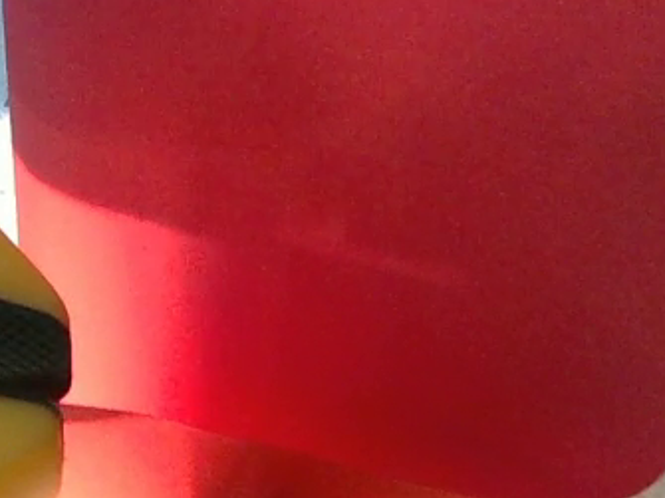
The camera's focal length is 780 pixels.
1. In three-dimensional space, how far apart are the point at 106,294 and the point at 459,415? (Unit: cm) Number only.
5.6
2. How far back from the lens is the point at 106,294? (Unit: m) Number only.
0.116
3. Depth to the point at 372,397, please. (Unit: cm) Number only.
9.7
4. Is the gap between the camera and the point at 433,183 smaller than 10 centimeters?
Yes
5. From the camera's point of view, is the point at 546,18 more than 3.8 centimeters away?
Yes
